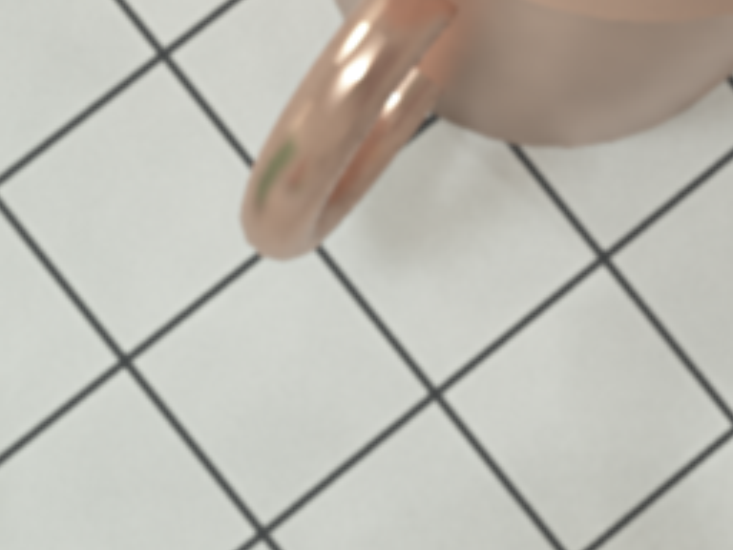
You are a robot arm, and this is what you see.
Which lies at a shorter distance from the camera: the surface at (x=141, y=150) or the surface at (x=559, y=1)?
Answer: The surface at (x=559, y=1)
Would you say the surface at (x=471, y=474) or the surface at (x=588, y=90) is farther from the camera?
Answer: The surface at (x=471, y=474)
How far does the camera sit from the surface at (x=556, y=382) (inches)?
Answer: Roughly 12.0 inches
